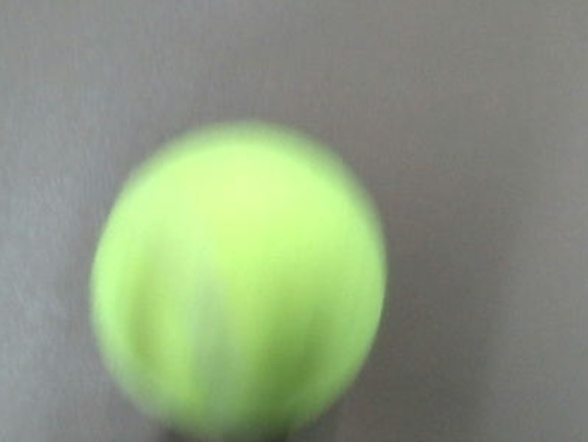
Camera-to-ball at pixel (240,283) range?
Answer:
The depth of the ball at pixel (240,283) is 0.151 metres.
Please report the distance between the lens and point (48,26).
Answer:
Relative to the camera, point (48,26) sits at a depth of 0.158 metres.
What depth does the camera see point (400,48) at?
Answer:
The camera sees point (400,48) at a depth of 0.173 metres.
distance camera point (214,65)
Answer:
Looking through the camera, point (214,65) is about 0.164 metres away.
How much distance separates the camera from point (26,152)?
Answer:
Point (26,152) lies at roughly 0.154 metres from the camera.
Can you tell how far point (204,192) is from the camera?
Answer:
The distance between the lens and point (204,192) is 0.153 metres.
